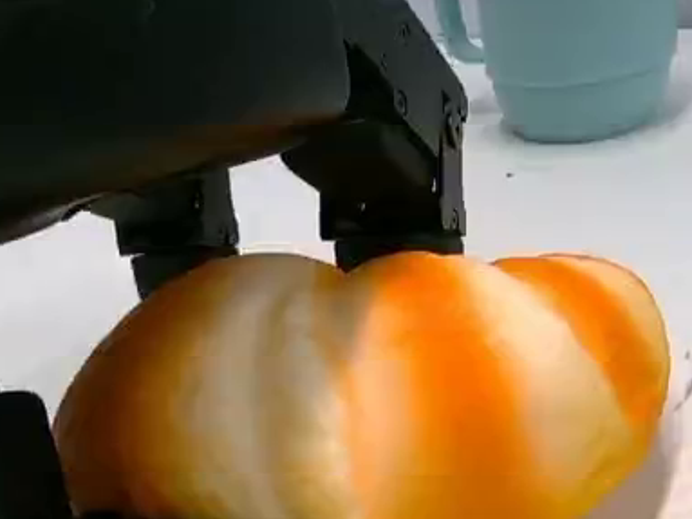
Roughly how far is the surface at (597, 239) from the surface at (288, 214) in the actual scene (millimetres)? 123 mm
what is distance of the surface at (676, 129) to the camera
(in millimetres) 274 mm
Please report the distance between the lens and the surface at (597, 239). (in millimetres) 213 mm
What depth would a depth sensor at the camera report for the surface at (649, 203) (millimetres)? 225 mm
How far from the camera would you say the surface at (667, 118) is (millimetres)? 286 mm
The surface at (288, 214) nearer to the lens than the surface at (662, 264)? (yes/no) no
